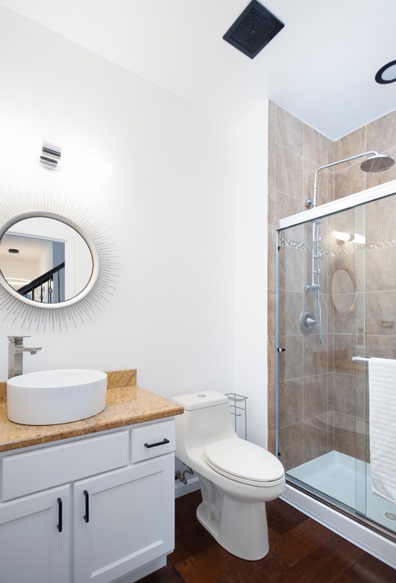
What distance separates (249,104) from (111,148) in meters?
1.11

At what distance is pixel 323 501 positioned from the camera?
1.80 m

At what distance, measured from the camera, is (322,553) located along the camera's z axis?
1534 millimetres

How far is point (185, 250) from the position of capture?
2129 millimetres

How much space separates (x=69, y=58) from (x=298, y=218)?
165cm

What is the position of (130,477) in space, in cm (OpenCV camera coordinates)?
(-28, 76, 127)

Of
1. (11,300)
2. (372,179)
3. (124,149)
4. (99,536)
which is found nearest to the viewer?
(99,536)

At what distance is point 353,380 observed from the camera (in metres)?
1.87

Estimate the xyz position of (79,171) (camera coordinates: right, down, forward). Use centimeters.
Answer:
(-66, -66, 172)

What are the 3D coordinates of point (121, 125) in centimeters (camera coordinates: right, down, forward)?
(-47, -101, 189)

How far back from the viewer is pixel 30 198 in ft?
5.15

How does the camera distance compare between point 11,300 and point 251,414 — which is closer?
point 11,300

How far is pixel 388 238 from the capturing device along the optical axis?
65.7 inches

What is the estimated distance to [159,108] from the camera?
205 centimetres

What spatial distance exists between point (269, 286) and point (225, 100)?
4.48 ft

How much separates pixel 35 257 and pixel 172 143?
1.18 meters

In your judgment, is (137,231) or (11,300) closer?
(11,300)

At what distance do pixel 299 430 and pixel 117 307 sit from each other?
4.88ft

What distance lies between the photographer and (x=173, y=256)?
207cm

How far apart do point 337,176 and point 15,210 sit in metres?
2.48

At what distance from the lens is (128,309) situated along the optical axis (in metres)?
1.86

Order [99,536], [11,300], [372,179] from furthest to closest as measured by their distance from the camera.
[372,179]
[11,300]
[99,536]
